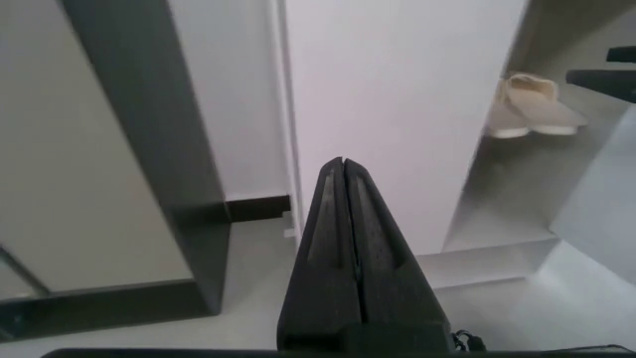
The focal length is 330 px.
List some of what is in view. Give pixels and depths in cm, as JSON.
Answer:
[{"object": "closed door", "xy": [397, 99], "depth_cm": 28.7}]

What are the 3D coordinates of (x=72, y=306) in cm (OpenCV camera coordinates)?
(-33.3, 16.6, 43.4)

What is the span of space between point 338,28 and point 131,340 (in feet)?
1.660

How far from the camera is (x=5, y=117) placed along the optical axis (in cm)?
26.1

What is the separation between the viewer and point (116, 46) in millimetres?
272

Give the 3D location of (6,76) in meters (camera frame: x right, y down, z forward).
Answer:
(-0.235, -0.082, 0.242)

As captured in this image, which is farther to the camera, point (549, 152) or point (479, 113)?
point (549, 152)

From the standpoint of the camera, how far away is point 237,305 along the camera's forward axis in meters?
0.506

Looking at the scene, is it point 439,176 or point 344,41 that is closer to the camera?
point 344,41

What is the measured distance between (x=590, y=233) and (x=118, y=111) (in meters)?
0.540

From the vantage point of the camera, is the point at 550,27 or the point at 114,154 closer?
the point at 114,154

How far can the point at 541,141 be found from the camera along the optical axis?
1.468 feet

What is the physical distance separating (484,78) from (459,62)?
0.031 metres

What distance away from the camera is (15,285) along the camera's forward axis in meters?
0.391

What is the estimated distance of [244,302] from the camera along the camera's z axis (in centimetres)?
51.0

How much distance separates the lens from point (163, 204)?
0.338m

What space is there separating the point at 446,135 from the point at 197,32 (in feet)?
1.133

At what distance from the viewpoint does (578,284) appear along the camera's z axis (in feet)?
1.693
